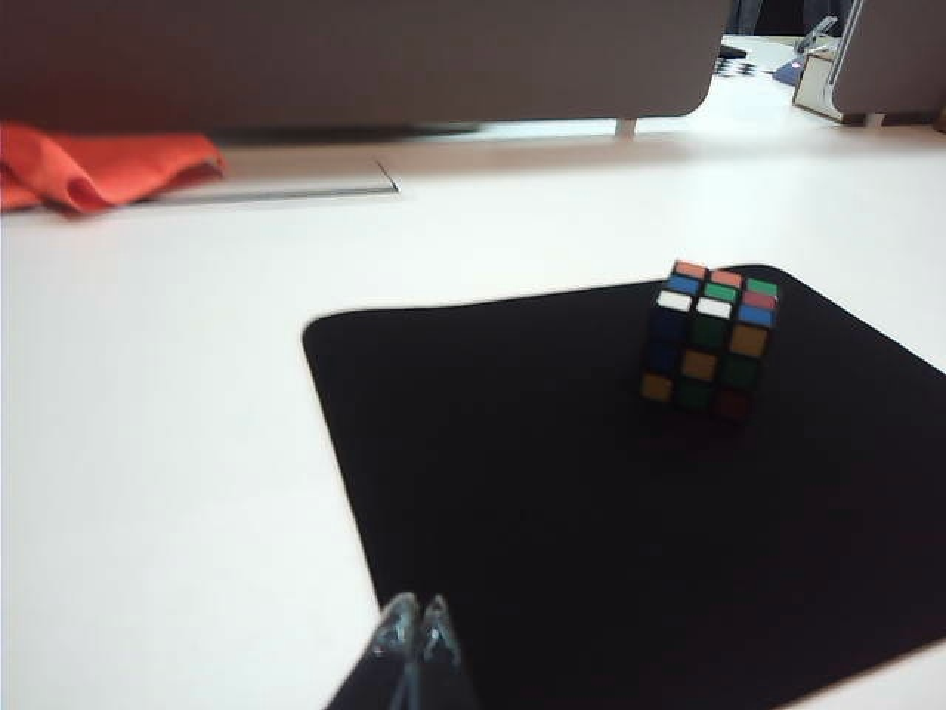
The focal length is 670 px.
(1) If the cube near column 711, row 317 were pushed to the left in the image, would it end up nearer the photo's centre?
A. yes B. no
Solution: A
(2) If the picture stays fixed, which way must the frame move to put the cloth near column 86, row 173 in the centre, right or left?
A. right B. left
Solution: B
